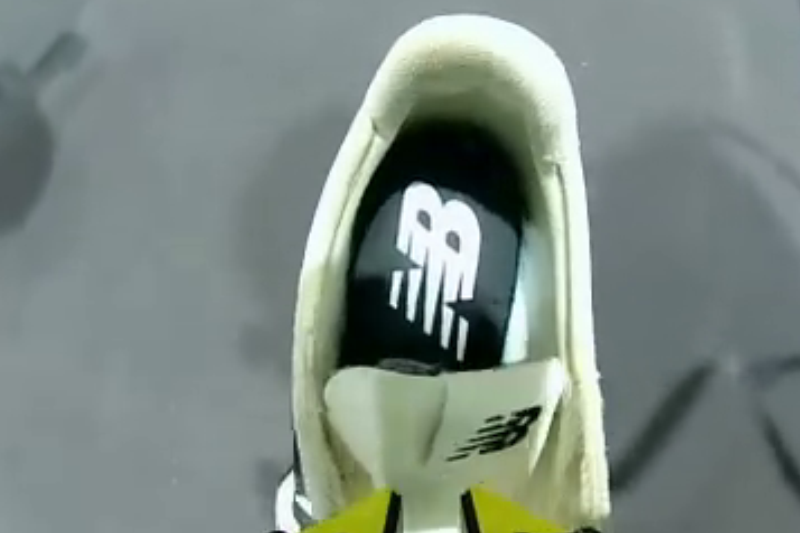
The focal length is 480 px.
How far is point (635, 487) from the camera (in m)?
0.209
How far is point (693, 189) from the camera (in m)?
0.211
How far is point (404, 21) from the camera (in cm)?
20.3
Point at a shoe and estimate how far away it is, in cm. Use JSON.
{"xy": [444, 334], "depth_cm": 16.4}
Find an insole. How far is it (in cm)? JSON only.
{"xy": [444, 204], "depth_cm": 16.2}
